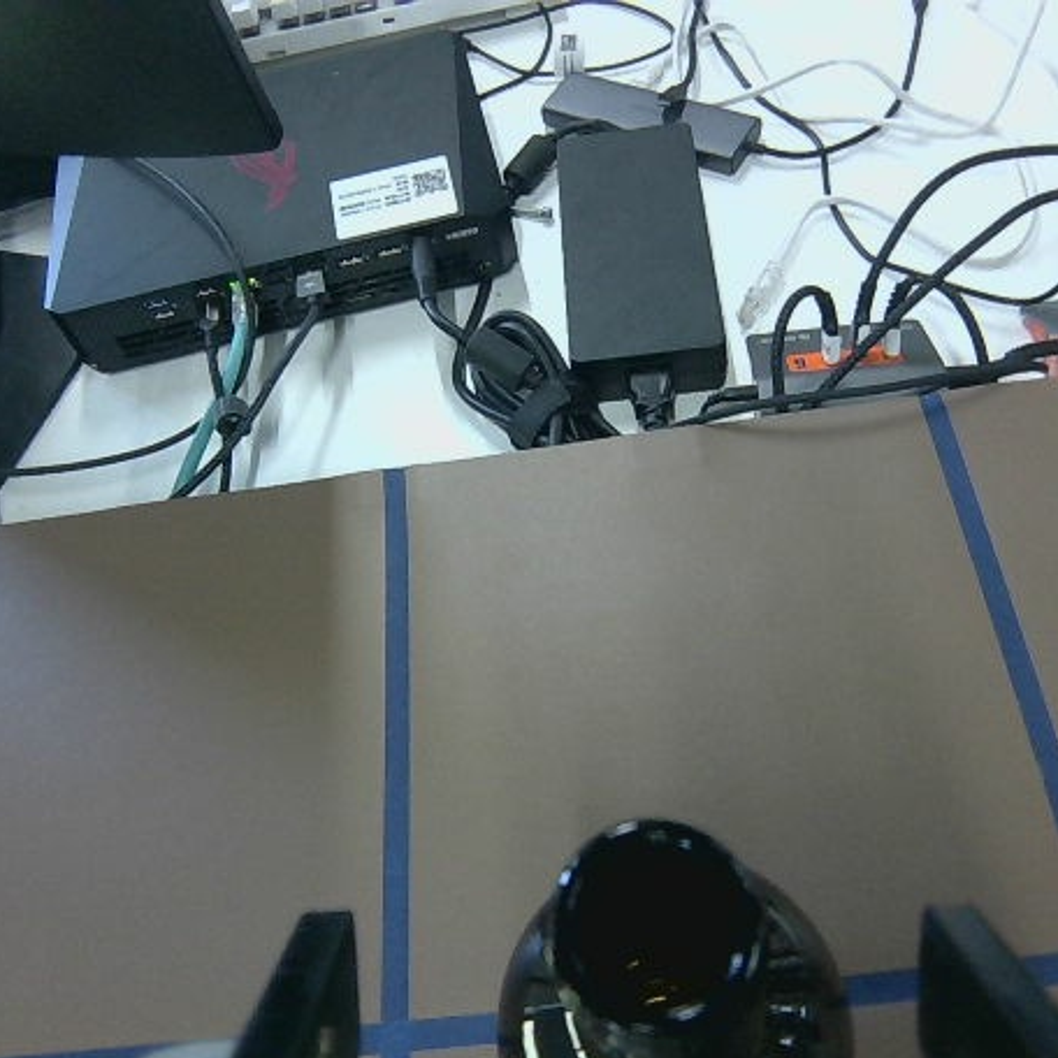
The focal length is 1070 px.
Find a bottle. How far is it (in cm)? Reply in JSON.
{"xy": [669, 987], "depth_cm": 13.5}
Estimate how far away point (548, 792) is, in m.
0.40
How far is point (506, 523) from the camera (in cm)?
46.6
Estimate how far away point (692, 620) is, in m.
0.43
